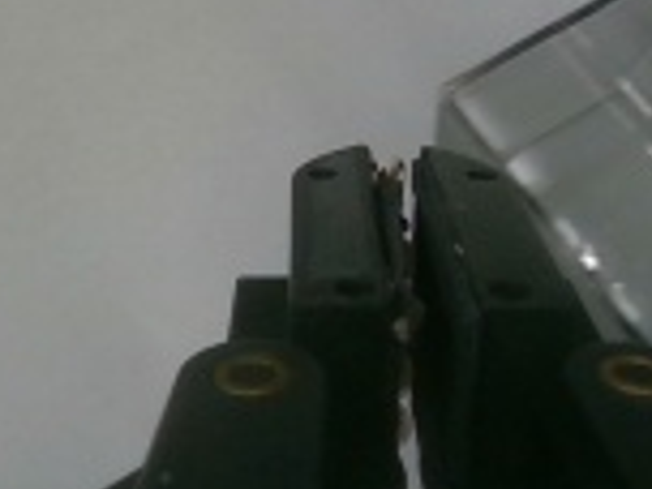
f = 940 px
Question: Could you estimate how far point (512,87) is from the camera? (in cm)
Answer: Around 17.5 centimeters

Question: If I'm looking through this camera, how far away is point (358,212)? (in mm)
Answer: Around 95 millimeters

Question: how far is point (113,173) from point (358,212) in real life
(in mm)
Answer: Around 123 millimeters

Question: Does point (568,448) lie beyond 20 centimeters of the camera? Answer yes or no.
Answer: No

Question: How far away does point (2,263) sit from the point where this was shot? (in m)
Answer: Around 0.201 meters

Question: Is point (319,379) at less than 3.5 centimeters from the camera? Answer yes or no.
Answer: No

